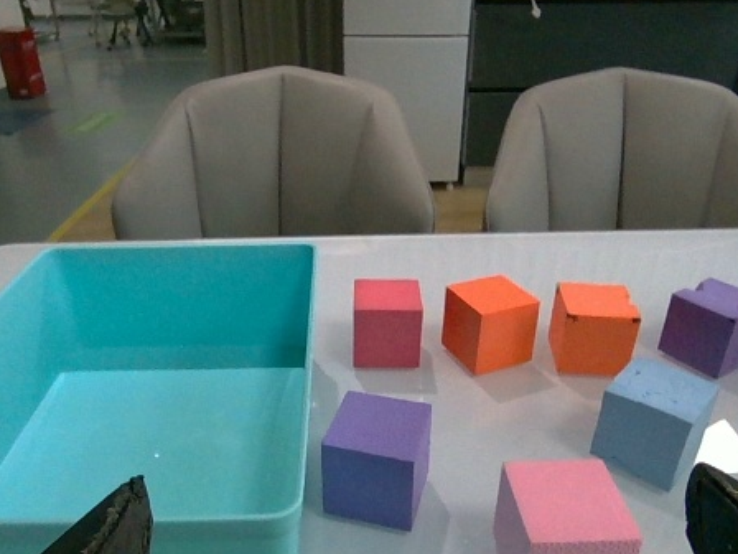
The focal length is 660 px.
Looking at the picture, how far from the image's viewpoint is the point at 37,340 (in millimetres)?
521

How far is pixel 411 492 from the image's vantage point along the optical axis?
39.1cm

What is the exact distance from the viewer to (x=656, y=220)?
1.067 meters

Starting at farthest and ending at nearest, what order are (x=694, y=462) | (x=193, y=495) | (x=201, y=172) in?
1. (x=201, y=172)
2. (x=694, y=462)
3. (x=193, y=495)

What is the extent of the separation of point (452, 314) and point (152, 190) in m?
0.566

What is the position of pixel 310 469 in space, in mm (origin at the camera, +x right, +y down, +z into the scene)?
(-42, 138, 461)

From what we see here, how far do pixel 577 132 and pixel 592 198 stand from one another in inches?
4.13

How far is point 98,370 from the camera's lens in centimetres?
56.6

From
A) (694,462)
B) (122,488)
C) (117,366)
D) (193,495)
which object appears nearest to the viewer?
(122,488)

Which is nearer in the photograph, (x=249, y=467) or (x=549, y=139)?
(x=249, y=467)

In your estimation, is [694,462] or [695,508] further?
[694,462]

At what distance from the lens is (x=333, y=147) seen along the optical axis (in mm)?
1022

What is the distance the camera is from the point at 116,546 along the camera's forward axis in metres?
0.082

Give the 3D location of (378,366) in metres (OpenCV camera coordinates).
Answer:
(0.008, 0.079, 0.577)

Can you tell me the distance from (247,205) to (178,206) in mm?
109

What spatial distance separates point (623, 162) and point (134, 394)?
853 mm

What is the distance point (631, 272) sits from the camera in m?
0.768

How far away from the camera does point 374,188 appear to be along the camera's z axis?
985mm

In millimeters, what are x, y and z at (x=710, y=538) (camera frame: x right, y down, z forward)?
(49, 38, 93)

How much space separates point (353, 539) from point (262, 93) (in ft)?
2.610

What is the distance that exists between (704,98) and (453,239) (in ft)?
1.707

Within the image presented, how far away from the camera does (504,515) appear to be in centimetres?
37.7

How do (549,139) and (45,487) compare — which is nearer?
(45,487)
